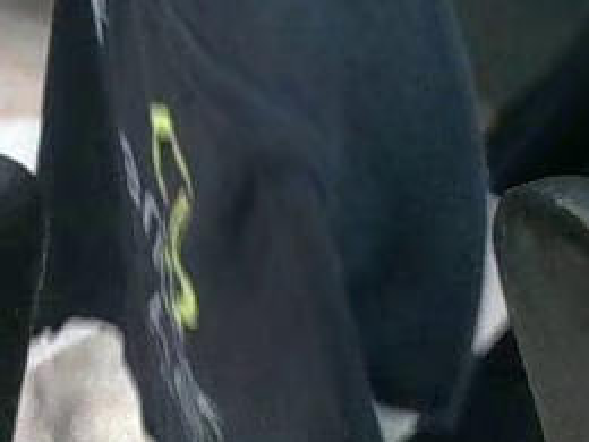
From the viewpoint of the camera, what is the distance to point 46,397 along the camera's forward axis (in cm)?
88.1

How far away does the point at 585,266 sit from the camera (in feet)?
0.273

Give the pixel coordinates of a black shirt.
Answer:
(245,143)

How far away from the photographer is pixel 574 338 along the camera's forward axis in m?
0.086

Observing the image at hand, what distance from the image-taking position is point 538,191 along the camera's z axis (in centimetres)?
9.4
